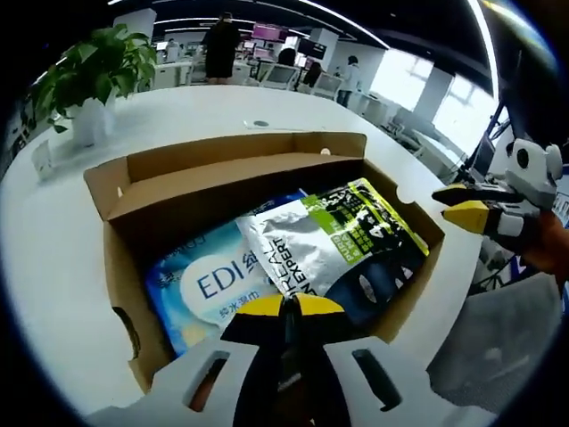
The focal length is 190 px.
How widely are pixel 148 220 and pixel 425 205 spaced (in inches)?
21.29

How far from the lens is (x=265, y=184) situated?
16.3 centimetres

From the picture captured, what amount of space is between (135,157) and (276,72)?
2.448m

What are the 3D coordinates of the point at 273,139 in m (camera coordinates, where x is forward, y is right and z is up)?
(0.315, -0.020, 0.130)

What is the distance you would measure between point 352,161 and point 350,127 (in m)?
0.530

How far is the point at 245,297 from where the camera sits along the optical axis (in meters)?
0.126

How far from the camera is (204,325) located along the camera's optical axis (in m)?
0.110

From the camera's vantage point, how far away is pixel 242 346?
0.195 ft

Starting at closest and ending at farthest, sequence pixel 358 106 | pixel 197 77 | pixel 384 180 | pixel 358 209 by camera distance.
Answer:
1. pixel 358 209
2. pixel 384 180
3. pixel 197 77
4. pixel 358 106

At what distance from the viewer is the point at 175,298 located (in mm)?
117

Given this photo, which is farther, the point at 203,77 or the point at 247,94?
the point at 203,77

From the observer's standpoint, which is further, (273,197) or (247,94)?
(247,94)

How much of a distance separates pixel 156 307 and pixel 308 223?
0.466ft

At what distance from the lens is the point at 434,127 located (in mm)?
2968

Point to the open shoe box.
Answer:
(124, 191)

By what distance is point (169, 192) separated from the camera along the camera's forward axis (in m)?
0.123

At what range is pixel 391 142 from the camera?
2.318ft

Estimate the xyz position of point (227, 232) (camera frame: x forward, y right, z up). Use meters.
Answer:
(0.153, -0.047, -0.016)
